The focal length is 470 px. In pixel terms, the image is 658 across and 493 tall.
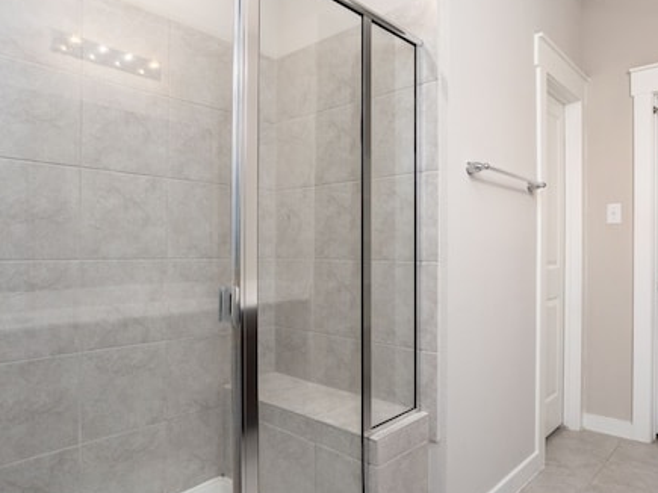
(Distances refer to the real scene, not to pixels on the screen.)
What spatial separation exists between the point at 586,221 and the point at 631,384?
3.15ft

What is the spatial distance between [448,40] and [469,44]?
15cm

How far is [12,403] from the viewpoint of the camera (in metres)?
1.46

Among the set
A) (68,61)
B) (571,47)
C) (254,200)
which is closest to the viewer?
(254,200)

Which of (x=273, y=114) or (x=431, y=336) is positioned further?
(x=431, y=336)

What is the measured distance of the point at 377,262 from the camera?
163 cm

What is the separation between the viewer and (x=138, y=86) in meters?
1.59

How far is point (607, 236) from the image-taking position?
2.62m

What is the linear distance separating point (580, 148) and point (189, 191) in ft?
7.39

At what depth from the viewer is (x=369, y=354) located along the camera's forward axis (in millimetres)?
1584

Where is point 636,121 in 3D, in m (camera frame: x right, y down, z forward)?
(1.72, -0.70, 2.51)

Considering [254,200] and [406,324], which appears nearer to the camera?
[254,200]

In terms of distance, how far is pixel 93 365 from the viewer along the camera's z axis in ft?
5.25

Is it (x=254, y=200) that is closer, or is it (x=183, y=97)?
(x=254, y=200)

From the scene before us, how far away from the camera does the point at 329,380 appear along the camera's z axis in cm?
151

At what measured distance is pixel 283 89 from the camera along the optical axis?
4.45 feet

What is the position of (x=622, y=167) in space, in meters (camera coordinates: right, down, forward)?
(1.68, -0.45, 2.57)

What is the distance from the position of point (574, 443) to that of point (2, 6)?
3.04 meters

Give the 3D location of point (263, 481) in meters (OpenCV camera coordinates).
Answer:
(-0.17, 0.64, 1.28)

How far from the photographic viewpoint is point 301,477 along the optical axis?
4.59ft

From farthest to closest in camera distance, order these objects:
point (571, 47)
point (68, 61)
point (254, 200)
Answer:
point (571, 47) > point (68, 61) > point (254, 200)

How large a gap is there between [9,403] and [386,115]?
4.90ft

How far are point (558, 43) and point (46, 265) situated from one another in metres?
2.55
